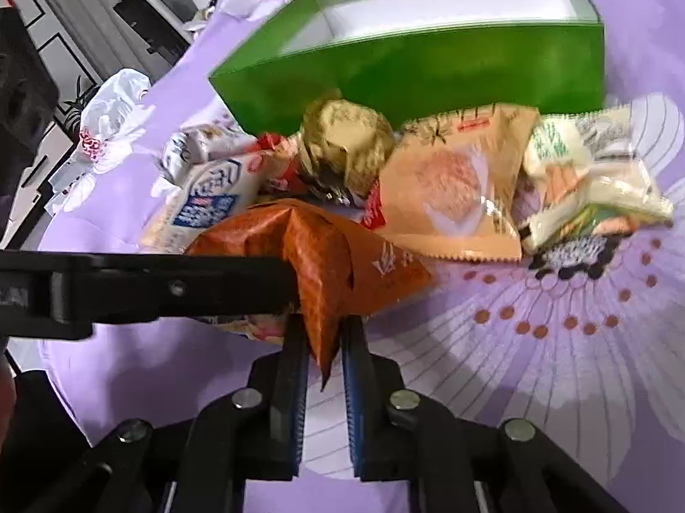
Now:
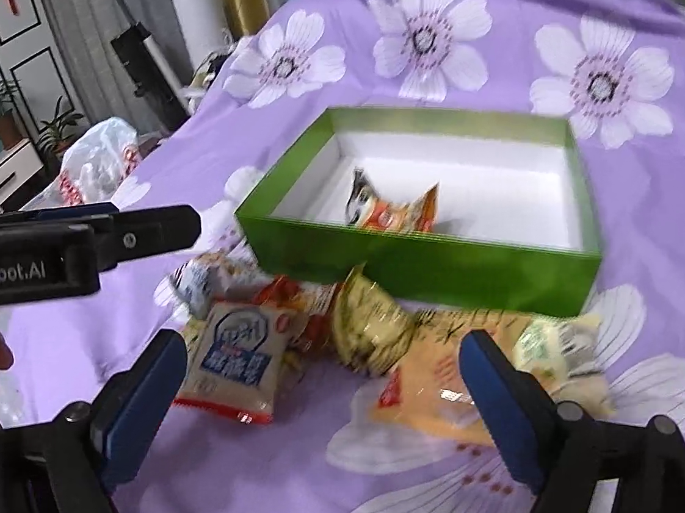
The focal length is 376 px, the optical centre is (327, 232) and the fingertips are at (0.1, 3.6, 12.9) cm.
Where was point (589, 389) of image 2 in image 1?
[626, 179]
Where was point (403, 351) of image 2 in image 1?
[382, 160]
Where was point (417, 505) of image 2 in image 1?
[413, 357]
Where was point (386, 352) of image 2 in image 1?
[360, 162]
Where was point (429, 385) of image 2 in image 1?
[413, 190]
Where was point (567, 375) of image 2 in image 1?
[592, 160]
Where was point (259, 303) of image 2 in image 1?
[237, 156]
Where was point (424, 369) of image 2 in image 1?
[406, 174]
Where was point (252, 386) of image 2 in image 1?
[216, 226]
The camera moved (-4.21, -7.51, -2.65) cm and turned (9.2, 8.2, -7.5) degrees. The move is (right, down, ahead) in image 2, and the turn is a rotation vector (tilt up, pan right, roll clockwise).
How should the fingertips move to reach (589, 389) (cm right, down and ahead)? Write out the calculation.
Same point in image 1: (626, 179)
Lens distortion: too large to triangulate
Depth by eye ≈ 15.7 cm
Right of the camera ≈ 14.5 cm
Down from the camera ≈ 8.7 cm
Offset = (right, down, depth) - fingertips = (14.5, 8.7, 15.7) - (0.1, 3.6, 12.9) = (14.4, 5.1, 2.8) cm
Between the fingers? no
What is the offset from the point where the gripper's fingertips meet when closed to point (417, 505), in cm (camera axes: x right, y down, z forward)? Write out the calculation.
Same point in image 1: (413, 357)
Lens distortion: too large to triangulate
Depth by eye ≈ 16.1 cm
Right of the camera ≈ 4.9 cm
Down from the camera ≈ 15.0 cm
Offset = (right, down, depth) - fingertips = (4.9, 15.0, 16.1) - (0.1, 3.6, 12.9) = (4.8, 11.4, 3.2) cm
Between the fingers? no
